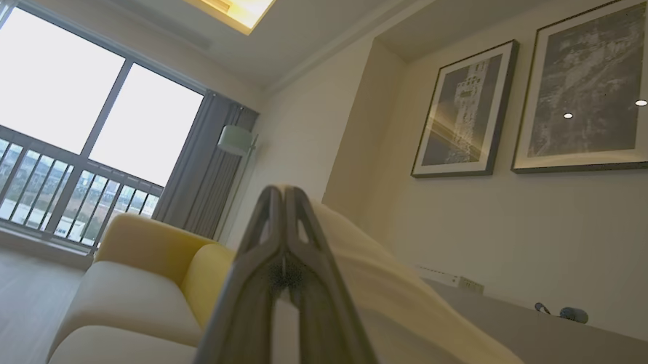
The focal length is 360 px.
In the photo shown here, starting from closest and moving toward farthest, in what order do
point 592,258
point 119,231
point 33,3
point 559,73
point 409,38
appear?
point 592,258 < point 559,73 < point 409,38 < point 119,231 < point 33,3

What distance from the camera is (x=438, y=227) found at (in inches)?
61.65

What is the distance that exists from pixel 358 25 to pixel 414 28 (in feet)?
1.652

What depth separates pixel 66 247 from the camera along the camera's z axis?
2.987 m

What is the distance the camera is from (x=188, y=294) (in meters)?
2.178

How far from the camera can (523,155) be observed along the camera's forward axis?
1356mm

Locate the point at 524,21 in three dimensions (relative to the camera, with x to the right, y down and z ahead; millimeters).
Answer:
(868, -703, 1609)

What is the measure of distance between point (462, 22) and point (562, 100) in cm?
73.4

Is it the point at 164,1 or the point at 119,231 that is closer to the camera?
the point at 119,231

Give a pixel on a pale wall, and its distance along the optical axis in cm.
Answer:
(540, 239), 120.8 cm

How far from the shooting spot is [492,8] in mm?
1671

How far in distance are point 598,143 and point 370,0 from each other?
1.493 metres

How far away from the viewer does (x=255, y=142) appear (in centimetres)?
345.0

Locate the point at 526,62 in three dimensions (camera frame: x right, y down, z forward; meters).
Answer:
(0.822, -0.493, 1.523)

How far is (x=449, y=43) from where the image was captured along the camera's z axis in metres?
1.979

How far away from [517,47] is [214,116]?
9.216ft

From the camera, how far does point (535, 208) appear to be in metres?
1.261
